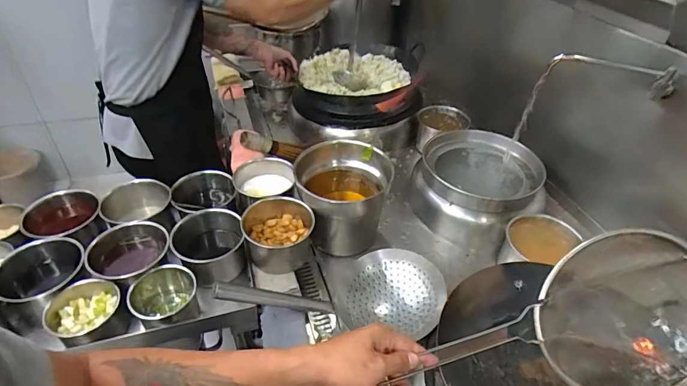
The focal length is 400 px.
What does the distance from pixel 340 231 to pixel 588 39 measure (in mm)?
744

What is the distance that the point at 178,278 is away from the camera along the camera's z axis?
2.844 feet

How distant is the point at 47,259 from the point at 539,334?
0.97 meters

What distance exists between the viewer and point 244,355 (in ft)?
1.37

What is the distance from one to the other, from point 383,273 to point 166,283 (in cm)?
48.2

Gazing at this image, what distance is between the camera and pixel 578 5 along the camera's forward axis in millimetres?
883

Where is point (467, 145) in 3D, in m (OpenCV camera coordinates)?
(0.358, -0.137, 1.145)

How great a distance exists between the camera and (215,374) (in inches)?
15.69

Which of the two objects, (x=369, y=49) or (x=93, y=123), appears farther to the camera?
(x=93, y=123)

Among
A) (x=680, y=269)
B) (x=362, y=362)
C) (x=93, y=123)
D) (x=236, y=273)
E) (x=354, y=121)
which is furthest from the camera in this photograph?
(x=93, y=123)

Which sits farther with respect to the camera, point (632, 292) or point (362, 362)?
point (632, 292)

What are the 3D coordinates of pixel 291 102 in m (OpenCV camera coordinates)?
(-0.189, -0.329, 1.451)

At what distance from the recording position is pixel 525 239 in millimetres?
972

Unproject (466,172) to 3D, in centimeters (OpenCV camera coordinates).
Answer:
(34.0, -5.5, 109.7)

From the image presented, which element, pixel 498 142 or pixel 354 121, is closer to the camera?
pixel 498 142

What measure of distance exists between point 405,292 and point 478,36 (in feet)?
3.38

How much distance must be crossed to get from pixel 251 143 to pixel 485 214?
26.89 inches

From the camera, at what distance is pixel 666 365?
56.1cm

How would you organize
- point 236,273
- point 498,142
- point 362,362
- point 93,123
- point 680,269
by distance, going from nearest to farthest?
point 362,362 < point 680,269 < point 236,273 < point 498,142 < point 93,123

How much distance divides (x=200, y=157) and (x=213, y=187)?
336 mm

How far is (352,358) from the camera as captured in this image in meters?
0.41

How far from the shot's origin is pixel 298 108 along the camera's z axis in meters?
1.42

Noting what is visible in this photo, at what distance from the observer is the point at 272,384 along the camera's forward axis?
402 millimetres
